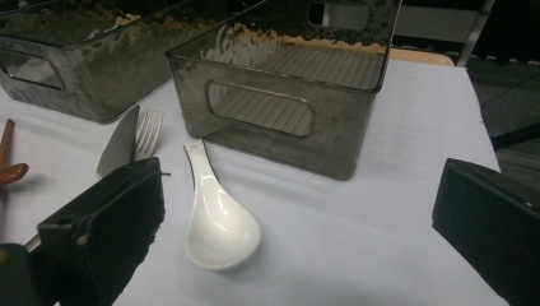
Q: Measure the straight-line distance from the spot at (x=419, y=28) to the spot at (x=85, y=28). I need it in m. Round it.
A: 1.60 m
Q: how far away is the spot at (x=212, y=105) from the camera in this shot
I need it in m. Round it.
A: 0.22 m
Q: depth of the spot at (x=446, y=231)
I need it in m. Round it.
A: 0.08 m
Q: How far into the scene is the spot at (x=241, y=189), counting from the camera in m? Round it.
A: 0.21 m
Q: The spot at (x=241, y=189) from the spot at (x=338, y=225), distance in m? Round it.
A: 0.07 m
Q: Which is farther out, the spot at (x=217, y=204) or the spot at (x=419, y=28)?
A: the spot at (x=419, y=28)
Q: What's the camera's distance to the spot at (x=338, y=225) in m? Round it.
A: 0.18 m
Q: the depth at the spot at (x=85, y=28) in m? Round it.
A: 0.38 m
